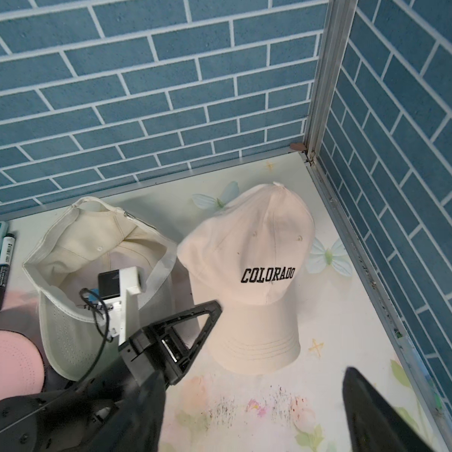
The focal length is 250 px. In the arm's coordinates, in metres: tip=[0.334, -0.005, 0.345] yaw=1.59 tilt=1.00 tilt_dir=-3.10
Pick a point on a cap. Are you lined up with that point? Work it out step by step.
Cap: at (245, 251)
Where the gripper would land if lowered straight down: (256, 392)
Error right in the picture: about -0.012 m
Error up in the picture: about 0.130 m
Picture right, in the arm's axes = (cos(yaw), sin(yaw)) = (cos(1.59), sin(1.59)) = (-0.019, 1.000)
Picture up, in the arm's axes = (-sin(yaw), cos(yaw)) = (-1.000, -0.019)
Move = error right * picture right + error up * picture up = -0.012 * (-0.019, 1.000) + 0.130 * (-1.000, -0.019) = (-0.130, -0.014) m
New position = tip + move = (0.334, -0.005) + (-0.130, -0.014) = (0.204, -0.019) m
Distance to move = sqrt((-0.130)^2 + (-0.014)^2) = 0.131 m
Lined up (within 0.02 m)? 0.131 >= 0.02, so no
